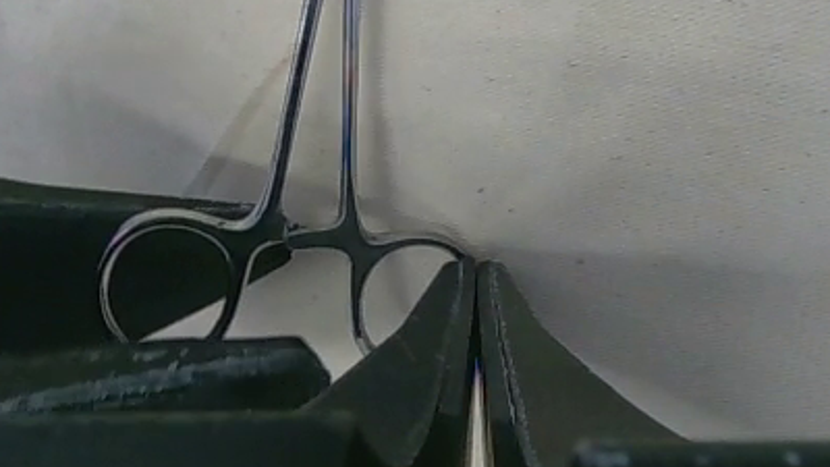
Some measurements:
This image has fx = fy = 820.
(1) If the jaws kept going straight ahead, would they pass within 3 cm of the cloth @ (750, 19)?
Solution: No
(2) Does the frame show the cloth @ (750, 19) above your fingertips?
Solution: Yes
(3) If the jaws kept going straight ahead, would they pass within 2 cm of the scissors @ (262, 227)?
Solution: No
